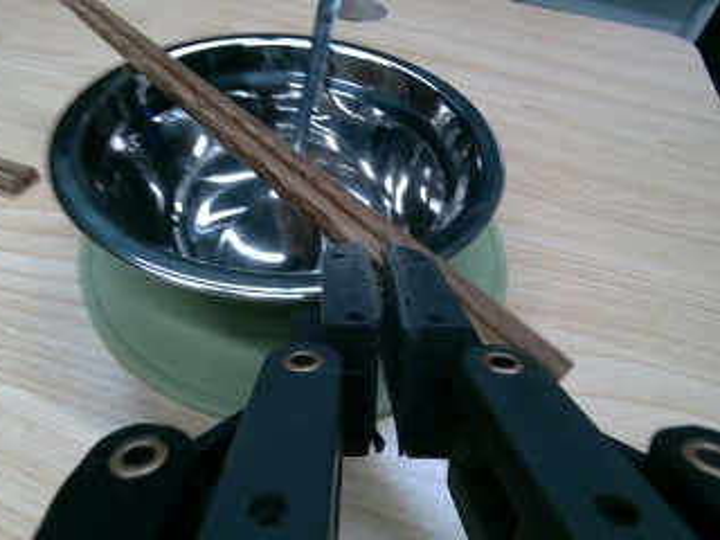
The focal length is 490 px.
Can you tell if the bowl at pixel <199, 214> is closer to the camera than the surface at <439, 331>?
No

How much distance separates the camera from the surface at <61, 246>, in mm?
176 millimetres, roughly.

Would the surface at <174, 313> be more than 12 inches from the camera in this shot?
No

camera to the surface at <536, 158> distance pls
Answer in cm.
It's 25.3 centimetres away.

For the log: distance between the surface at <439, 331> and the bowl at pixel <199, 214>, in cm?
Close to 12.8 centimetres.

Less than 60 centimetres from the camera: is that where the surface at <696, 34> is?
No

